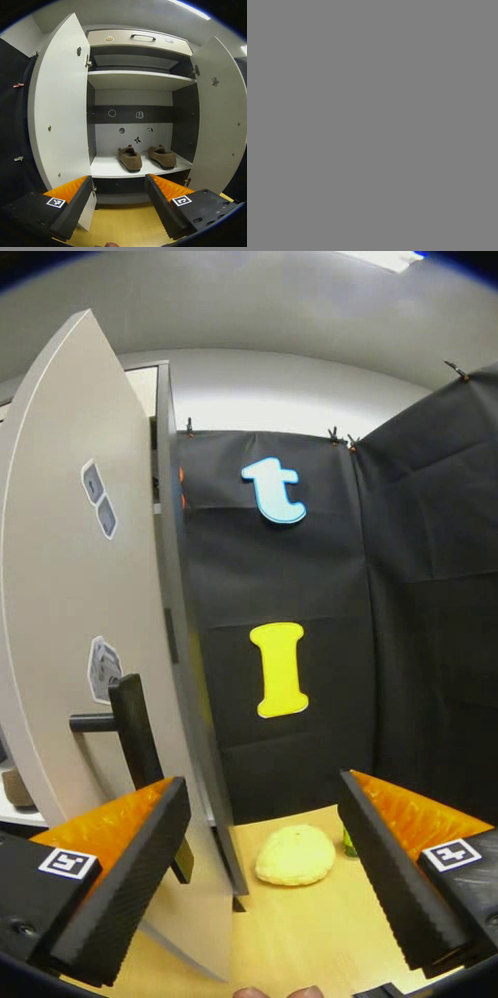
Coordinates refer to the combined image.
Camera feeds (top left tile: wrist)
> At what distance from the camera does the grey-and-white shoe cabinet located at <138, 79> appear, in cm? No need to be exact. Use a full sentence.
From the lens, the grey-and-white shoe cabinet located at <138, 79> is about 46 cm away.
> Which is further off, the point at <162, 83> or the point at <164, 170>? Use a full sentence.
Depth comparison of the point at <162, 83> and the point at <164, 170>: the farther is the point at <162, 83>.
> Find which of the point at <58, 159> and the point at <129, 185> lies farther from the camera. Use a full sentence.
Given the point at <58, 159> and the point at <129, 185>, the farther one from the lens is the point at <129, 185>.
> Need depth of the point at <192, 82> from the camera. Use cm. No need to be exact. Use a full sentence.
Seen from the camera, the point at <192, 82> lies at a depth of 42 cm.
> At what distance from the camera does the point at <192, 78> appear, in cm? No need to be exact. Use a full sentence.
The distance from the camera to the point at <192, 78> is 41 cm.
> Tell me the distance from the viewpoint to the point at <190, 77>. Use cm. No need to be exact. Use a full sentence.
From where the picture was taken, the point at <190, 77> is about 43 cm away.
